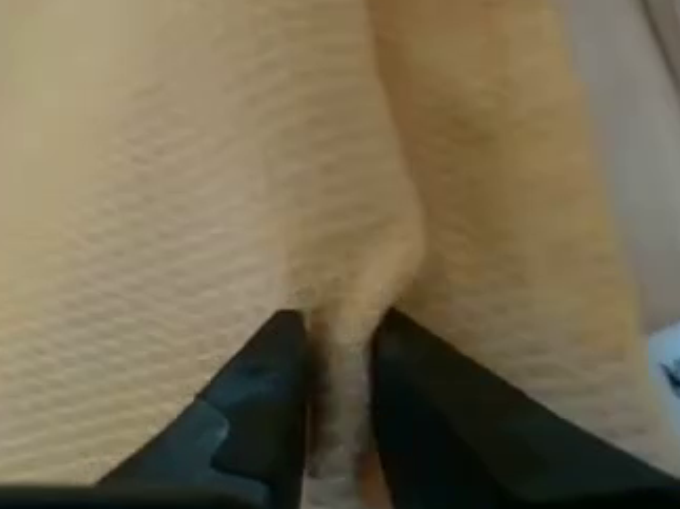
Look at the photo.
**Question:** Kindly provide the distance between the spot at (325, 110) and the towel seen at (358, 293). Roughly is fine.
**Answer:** 3 cm

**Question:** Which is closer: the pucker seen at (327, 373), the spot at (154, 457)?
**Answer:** the spot at (154, 457)

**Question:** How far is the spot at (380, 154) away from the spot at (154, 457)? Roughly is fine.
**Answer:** 6 cm

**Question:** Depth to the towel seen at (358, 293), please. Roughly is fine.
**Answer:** 10 cm

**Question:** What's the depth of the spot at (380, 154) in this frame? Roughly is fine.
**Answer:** 11 cm

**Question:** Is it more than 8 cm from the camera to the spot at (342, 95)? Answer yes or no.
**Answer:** yes

